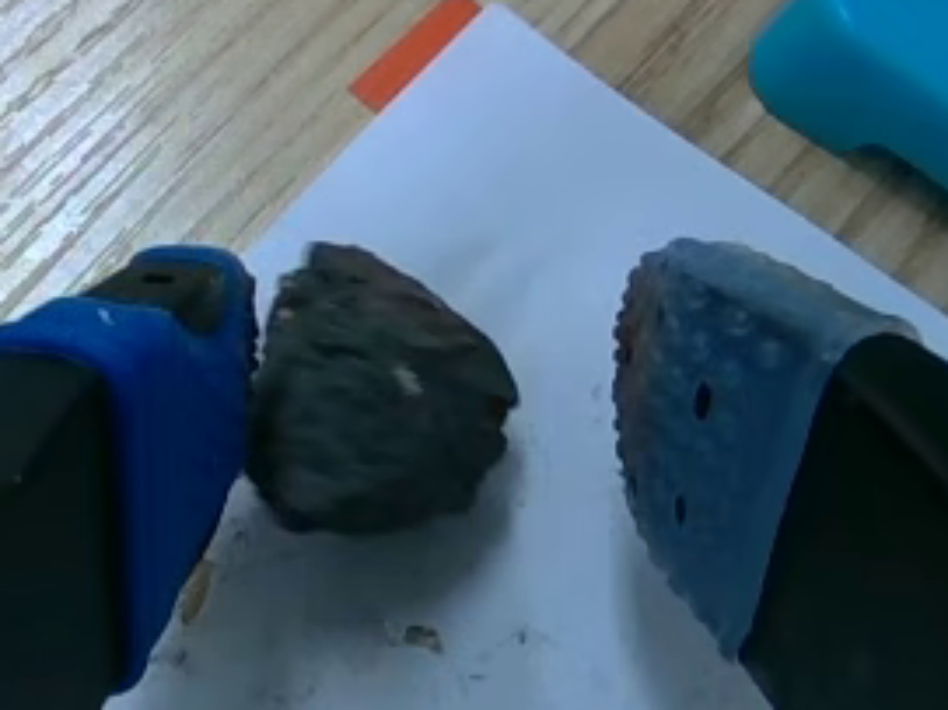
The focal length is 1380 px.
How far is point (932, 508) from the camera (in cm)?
9.3
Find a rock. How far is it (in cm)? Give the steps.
Position in the image: (383, 396)
Edge pixels: (354, 532), (411, 279)
Span in the image = √((411 − 354)² + (532 − 279)²) = 259 px
Real span ≈ 2.6 cm
Depth = focal length × real span ÷ span in the image = 1380 × 2.6 ÷ 259 = 13.9 cm
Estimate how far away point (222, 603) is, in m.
0.13
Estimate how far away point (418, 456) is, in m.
0.13
